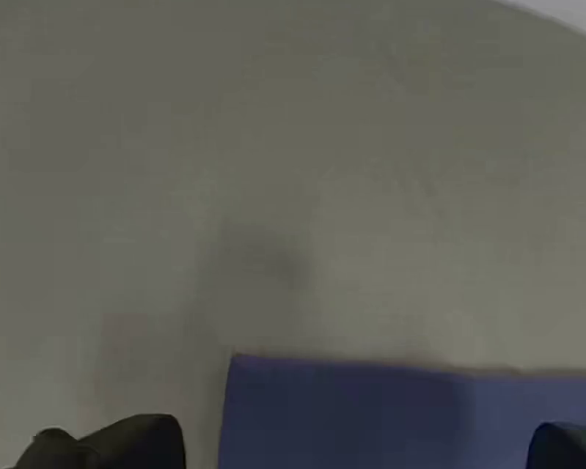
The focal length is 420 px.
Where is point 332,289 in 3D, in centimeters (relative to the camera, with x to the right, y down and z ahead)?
(1.9, 2.6, 19.8)

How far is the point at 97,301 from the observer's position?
0.605 ft

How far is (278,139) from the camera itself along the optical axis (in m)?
0.265

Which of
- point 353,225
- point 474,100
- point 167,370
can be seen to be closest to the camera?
point 167,370

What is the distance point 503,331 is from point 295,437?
4.56 inches

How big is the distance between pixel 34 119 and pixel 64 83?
47mm

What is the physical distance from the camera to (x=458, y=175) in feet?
0.857

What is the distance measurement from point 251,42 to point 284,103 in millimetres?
106

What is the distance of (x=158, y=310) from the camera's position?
185 mm

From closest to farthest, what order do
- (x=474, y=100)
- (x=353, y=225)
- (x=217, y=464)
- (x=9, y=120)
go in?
(x=217, y=464)
(x=353, y=225)
(x=9, y=120)
(x=474, y=100)

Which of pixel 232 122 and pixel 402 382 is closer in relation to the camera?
pixel 402 382

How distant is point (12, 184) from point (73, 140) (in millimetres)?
50

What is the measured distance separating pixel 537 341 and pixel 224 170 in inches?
7.84

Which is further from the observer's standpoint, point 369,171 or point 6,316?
point 369,171

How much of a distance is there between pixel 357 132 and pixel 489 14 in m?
0.447

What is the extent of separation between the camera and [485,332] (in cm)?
18.7

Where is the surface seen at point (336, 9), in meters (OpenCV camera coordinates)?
(0.042, -0.259, 0.433)

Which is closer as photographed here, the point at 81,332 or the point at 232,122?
the point at 81,332

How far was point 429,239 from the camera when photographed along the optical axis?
222 millimetres

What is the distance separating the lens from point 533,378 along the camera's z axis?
0.561 feet

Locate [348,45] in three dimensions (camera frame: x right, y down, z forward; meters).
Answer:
(0.048, -0.182, 0.370)

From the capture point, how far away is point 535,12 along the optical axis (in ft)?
2.035

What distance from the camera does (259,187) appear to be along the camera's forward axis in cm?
23.7
